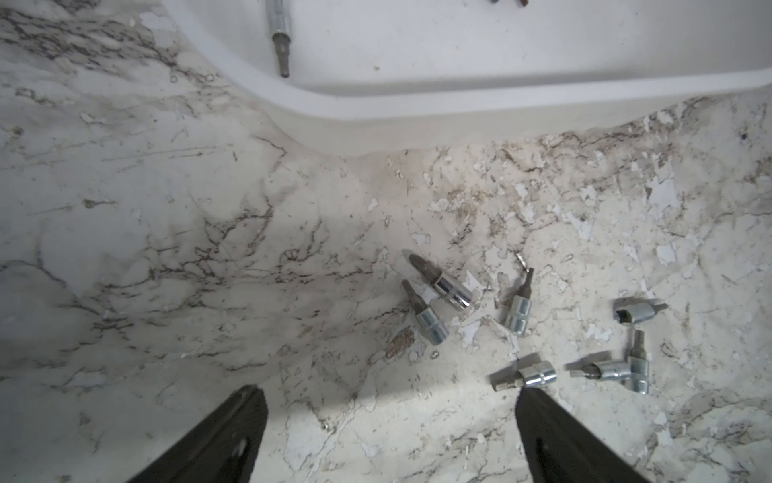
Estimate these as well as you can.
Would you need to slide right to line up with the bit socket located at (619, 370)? Yes
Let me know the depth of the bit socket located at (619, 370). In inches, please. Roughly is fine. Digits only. 6
